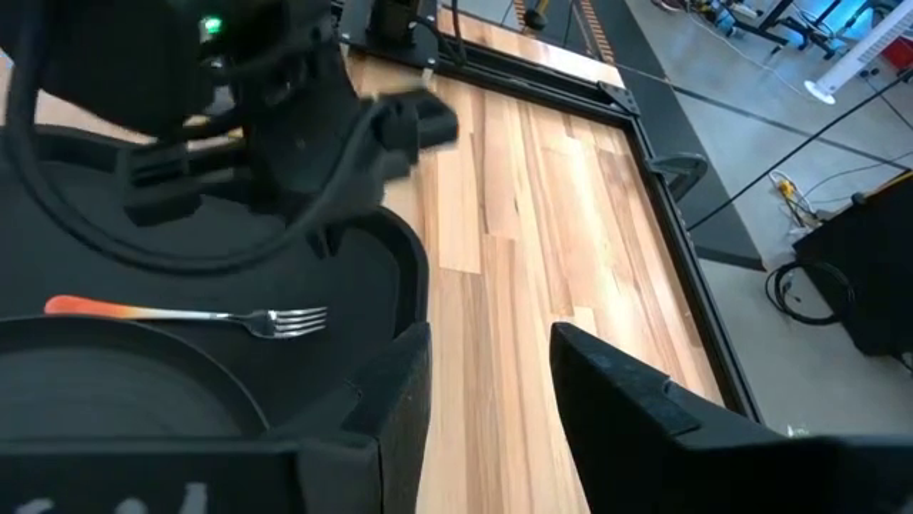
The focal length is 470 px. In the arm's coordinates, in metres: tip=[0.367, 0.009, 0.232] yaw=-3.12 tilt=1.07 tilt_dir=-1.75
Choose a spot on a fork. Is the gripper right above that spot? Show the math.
Fork: pixel (267, 323)
Going straight down, the gripper lands: below the image
Offset right in the image ≈ -0.074 m
Offset up in the image ≈ 0.128 m
Image right, in the arm's axes = (cos(yaw), sin(yaw)) = (cos(-3.12), sin(-3.12)) = (-1.000, -0.022)
Image up, in the arm's axes = (-sin(yaw), cos(yaw)) = (0.022, -1.000)
Move = offset right × image right + offset up × image up = -0.074 × (-1.000, -0.022) + 0.128 × (0.022, -1.000) = (0.077, -0.126) m
New position = tip + move = (0.367, 0.009) + (0.077, -0.126) = (0.444, -0.117) m
Length of the move = √(0.077² + (-0.126)²) = 0.148 m
Lined up (within 0.02 m)? 0.148 ≥ 0.02, so no
